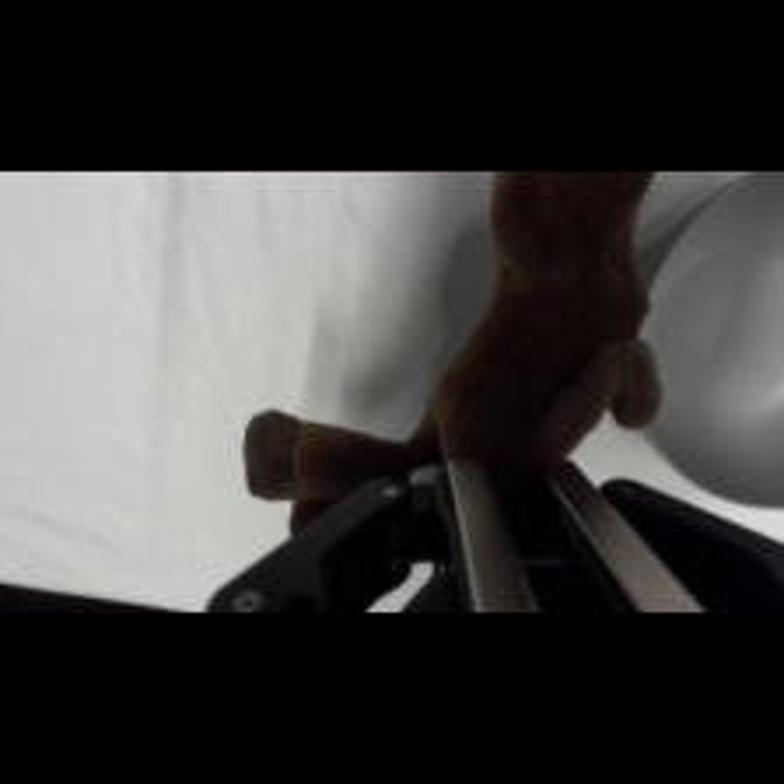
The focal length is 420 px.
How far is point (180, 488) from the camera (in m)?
0.298
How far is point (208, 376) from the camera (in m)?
0.276
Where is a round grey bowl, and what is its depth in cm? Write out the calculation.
Position in the image: (715, 327)
Edge pixels: (714, 201), (714, 495)
Apparent size = 495 - 201 = 294 px
Physical size ~ 16.9 cm
Distance = focal length * physical size / apparent size = 420 * 16.9 / 294 = 24.1 cm
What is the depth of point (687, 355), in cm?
25.7
